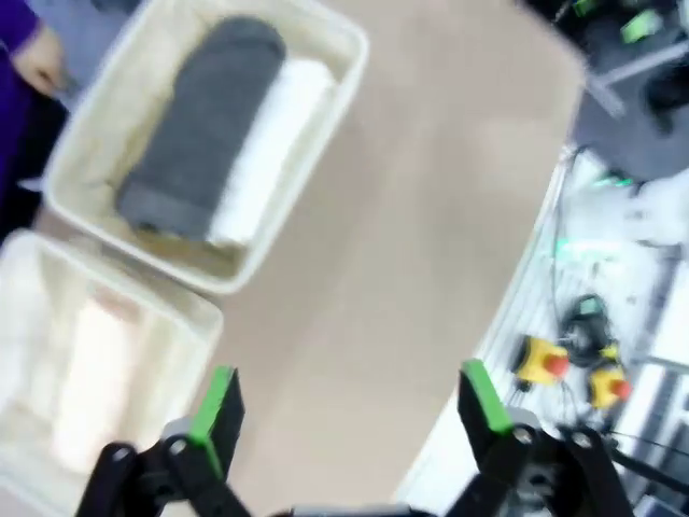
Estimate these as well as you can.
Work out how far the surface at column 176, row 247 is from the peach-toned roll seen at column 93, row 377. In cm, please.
16.9 centimetres.

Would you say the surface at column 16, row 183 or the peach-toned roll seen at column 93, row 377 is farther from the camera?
The surface at column 16, row 183.

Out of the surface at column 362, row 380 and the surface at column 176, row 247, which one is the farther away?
The surface at column 362, row 380.

